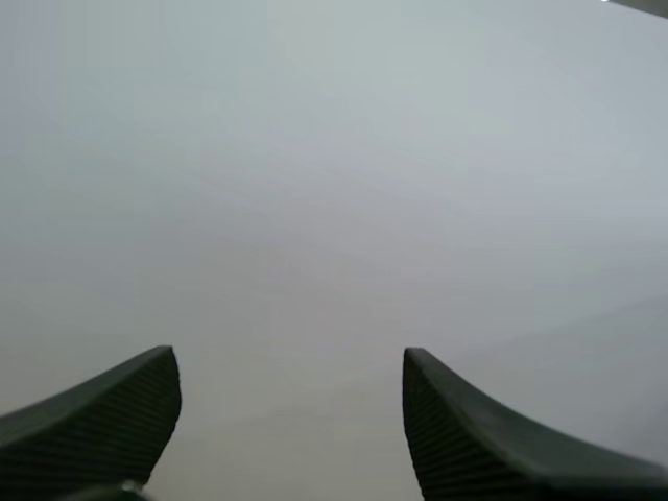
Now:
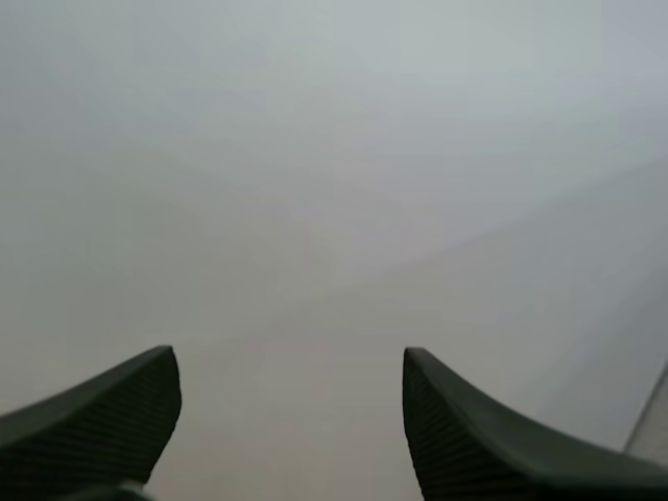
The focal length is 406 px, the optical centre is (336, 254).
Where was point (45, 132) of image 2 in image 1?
[148, 223]
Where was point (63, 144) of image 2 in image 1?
[160, 234]
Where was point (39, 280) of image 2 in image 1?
[128, 337]
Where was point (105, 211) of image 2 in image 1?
[187, 289]
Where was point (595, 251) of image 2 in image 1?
[621, 366]
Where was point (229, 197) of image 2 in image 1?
[289, 288]
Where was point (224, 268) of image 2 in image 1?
[279, 345]
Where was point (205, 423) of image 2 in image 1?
[247, 471]
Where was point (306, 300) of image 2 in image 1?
[346, 379]
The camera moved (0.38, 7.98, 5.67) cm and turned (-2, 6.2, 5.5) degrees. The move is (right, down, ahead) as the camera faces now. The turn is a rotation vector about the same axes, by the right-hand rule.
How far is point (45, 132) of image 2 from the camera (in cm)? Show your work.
In image 1: (148, 223)
Lens distortion: small
Without the rotation = (148, 223) rotated by (2, -6.2, -5.5) degrees = (88, 228)
Shift in y = 228 − 132 = 96 px
Pixels from centre = 228 − 254 = -26 px
Depth = (focal length × move down − pixels from centre × move ahead) / shift = (406 × 7.98 − (-26) × 5.67) / 96 = (3239.88 − (-147.42)) / 96 = 3387.3 / 96 = 35.3 cm
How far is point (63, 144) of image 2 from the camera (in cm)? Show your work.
In image 1: (160, 234)
Lens distortion: small
Without the rotation = (160, 234) rotated by (2, -6.2, -5.5) degrees = (103, 238)
Shift in y = 238 − 144 = 94 px
Pixels from centre = 238 − 254 = -16 px
Depth = (focal length × move down − pixels from centre × move ahead) / shift = (406 × 7.98 − (-16) × 5.67) / 94 = (3239.88 − (-90.72)) / 94 = 3330.6 / 94 = 35.4 cm
